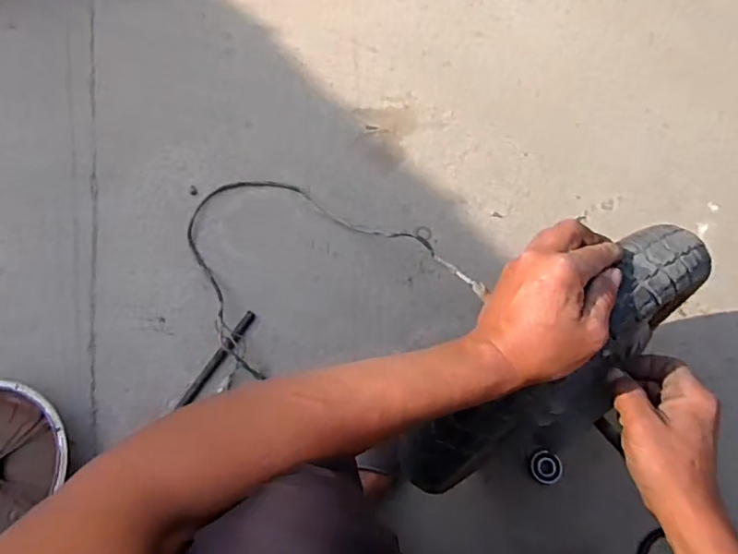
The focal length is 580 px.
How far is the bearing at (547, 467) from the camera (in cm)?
74.7
